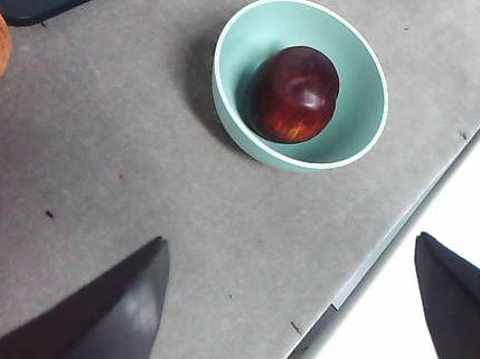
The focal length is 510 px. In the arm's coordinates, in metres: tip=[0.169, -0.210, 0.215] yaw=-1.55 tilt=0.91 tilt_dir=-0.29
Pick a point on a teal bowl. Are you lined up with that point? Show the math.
Teal bowl: at (358, 143)
Going straight down, the gripper lands at: (170, 337)
Gap right in the picture ~ 0.102 m
Gap up in the picture ~ 0.117 m
Picture right, in the arm's axes = (cos(yaw), sin(yaw)) = (cos(-1.55), sin(-1.55)) = (0.021, -1.000)
Picture up, in the arm's axes = (-sin(yaw), cos(yaw)) = (1.000, 0.021)
Move = gap right * picture right + gap up * picture up = 0.102 * (0.021, -1.000) + 0.117 * (1.000, 0.021) = (0.119, -0.100) m
Goal = tip + move = (0.169, -0.210) + (0.119, -0.100) = (0.288, -0.310) m
Distance to move = sqrt(0.119**2 + (-0.100)**2) = 0.155 m
Lined up (within 0.02 m)? 0.155 >= 0.02, so no
